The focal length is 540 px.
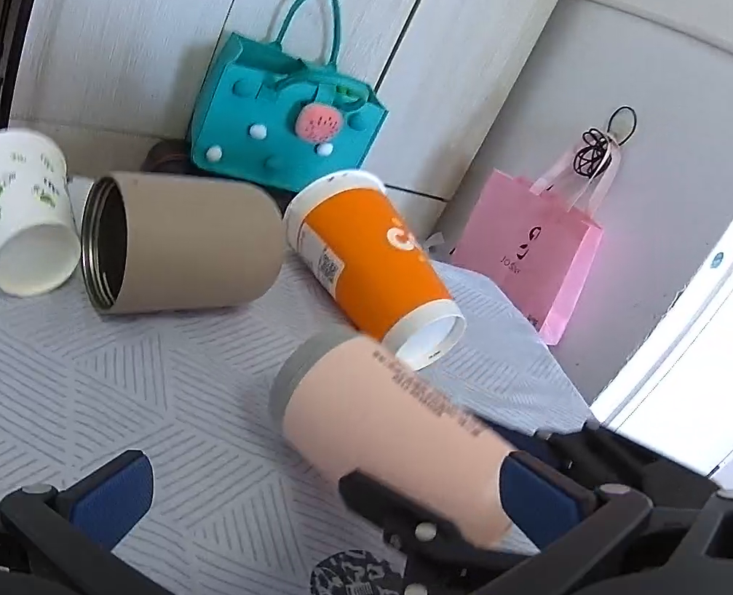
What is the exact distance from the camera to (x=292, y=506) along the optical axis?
0.23m

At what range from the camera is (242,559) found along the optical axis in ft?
0.65

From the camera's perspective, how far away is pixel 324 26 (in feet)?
3.02

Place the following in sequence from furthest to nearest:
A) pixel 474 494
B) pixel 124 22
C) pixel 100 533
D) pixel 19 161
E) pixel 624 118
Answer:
pixel 624 118 > pixel 124 22 > pixel 19 161 > pixel 474 494 > pixel 100 533

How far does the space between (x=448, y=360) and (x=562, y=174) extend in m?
0.78

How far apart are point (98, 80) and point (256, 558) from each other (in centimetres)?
88.6

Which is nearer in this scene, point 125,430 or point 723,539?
point 723,539

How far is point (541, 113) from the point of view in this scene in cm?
116.4

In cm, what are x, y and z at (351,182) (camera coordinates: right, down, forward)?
(-1.0, -8.2, 37.9)

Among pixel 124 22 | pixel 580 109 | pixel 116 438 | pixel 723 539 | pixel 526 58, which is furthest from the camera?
pixel 526 58

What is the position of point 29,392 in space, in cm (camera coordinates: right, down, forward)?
(-15.2, 4.1, 20.8)

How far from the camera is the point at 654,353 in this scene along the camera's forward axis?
0.90 metres

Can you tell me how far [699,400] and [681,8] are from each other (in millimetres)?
850

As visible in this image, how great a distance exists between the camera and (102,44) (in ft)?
2.53

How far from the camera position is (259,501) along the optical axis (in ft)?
0.74

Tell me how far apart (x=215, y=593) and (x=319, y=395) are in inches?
3.55

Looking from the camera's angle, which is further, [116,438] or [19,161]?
[19,161]

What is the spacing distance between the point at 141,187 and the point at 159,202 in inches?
0.49

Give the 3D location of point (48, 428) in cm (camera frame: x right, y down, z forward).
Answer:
(-13.6, 5.5, 20.0)

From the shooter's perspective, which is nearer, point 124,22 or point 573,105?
point 124,22

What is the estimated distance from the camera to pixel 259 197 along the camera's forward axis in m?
0.31

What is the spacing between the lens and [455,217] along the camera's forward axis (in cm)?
134.2

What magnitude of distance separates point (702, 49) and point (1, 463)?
3.772ft
